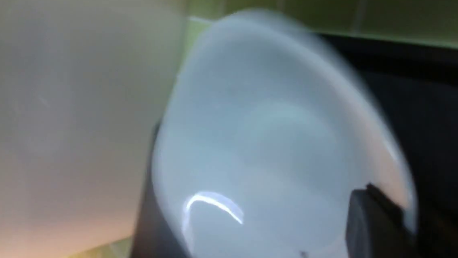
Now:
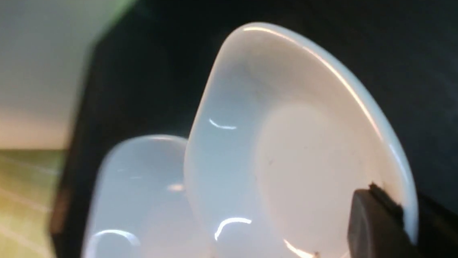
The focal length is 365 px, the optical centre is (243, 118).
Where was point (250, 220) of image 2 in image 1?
out of view
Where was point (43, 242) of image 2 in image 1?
out of view
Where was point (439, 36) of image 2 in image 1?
out of view
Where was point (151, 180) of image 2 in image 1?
out of view
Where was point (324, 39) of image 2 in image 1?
out of view
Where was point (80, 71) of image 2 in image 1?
[138, 161]
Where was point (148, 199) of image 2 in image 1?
out of view
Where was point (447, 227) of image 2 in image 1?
on the gripper
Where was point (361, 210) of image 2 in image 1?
on the gripper
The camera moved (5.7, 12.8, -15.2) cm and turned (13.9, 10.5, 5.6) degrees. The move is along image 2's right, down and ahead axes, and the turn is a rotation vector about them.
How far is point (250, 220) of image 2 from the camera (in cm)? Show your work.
Match in image 1: out of view, so can't triangulate
Depth ~ 17.7 cm
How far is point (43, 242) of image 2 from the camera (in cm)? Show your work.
Match in image 1: out of view, so can't triangulate
Depth ~ 33.7 cm
